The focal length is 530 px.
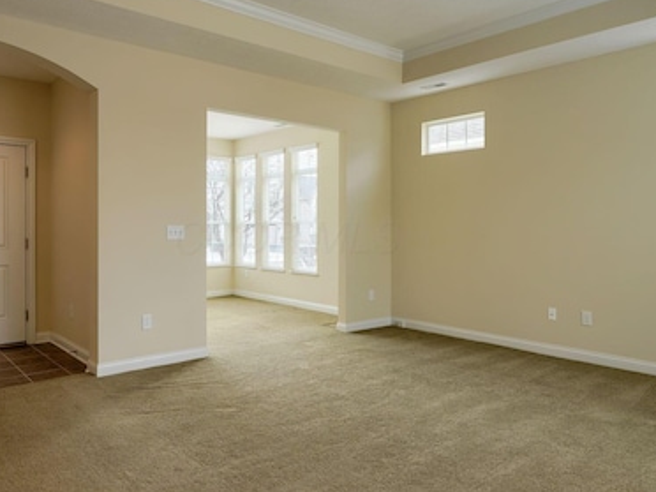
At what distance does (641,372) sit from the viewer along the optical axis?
4782mm

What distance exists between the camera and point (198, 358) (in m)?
4.88

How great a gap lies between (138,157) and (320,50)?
1.96 m

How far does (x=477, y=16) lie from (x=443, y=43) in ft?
2.00

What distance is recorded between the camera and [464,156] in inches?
235

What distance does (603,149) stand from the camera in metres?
4.94

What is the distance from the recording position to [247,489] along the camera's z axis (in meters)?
2.56

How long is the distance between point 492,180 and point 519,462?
3.43m

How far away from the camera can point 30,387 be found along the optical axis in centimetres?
400

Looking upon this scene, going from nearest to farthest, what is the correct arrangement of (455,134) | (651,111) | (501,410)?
(501,410)
(651,111)
(455,134)

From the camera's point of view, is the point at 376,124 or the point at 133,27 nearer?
the point at 133,27

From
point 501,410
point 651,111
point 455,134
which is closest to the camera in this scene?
point 501,410

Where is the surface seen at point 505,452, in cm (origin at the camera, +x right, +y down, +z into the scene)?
(99, 117, 309)

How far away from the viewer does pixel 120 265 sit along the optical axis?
4.36m

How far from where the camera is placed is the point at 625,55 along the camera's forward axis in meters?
4.78

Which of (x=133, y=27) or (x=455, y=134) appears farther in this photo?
(x=455, y=134)

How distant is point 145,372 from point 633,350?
425cm

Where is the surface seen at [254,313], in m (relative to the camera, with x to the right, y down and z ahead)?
(-1.09, 0.97, 7.63)

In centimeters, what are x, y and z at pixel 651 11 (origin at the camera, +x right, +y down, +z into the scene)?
(236, -173, 403)

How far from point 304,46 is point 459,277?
305 centimetres

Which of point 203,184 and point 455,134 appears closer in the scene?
point 203,184

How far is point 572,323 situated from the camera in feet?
17.1

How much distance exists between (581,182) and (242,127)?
514 centimetres
